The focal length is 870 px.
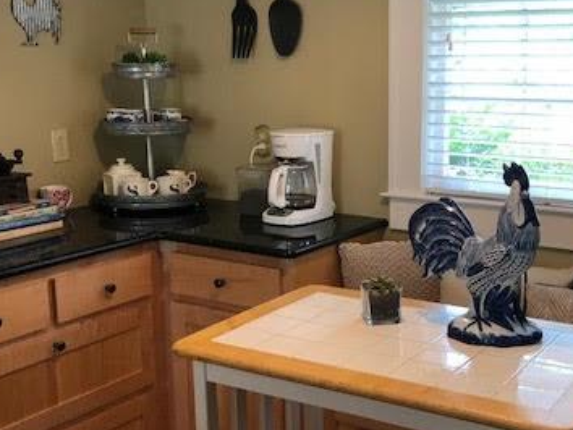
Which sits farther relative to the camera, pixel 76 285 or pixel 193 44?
pixel 193 44

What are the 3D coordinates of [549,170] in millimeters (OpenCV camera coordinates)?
(779, -133, 2528)

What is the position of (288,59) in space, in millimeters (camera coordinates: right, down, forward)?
(10, -542, 3047)

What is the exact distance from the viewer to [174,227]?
2798 millimetres

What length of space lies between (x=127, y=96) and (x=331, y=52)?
841mm

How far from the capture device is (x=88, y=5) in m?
3.17

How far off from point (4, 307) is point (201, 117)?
1241 mm

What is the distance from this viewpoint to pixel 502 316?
5.68 feet

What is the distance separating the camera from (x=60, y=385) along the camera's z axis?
2.51 meters

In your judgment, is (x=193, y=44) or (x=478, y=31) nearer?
(x=478, y=31)

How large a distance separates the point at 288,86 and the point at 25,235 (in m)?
1.03

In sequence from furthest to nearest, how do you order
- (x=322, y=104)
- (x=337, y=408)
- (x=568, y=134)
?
(x=322, y=104) > (x=568, y=134) > (x=337, y=408)

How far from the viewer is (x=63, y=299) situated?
2474 mm

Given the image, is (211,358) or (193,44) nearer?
(211,358)

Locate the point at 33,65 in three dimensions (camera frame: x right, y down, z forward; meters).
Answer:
(-0.84, -0.50, 3.00)

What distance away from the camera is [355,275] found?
104 inches

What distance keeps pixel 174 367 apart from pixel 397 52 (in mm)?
1232

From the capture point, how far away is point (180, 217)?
2.97 meters

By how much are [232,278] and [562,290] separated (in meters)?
0.96

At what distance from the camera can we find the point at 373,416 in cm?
159

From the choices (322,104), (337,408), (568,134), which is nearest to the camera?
(337,408)

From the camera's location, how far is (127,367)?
2.70 m

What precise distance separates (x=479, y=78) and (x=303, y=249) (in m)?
0.75
